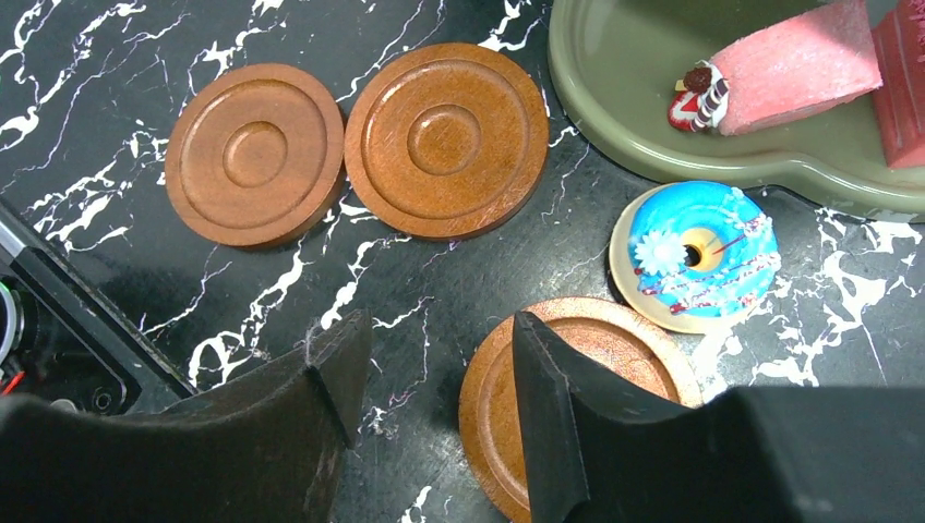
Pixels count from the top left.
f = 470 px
Suppose two grippers wait at opposite side edges of the image. Which one, left or right, has the longer reach to the blue donut? Left
If the blue donut and the brown saucer at 447,125 were each packed in a box cut exactly to size, which box would the blue donut go into, the bigger box or the smaller box? The smaller box
If an opening were sized for the brown saucer at 447,125 but the blue donut needed to pass through, would it be too wide or too narrow? Too wide
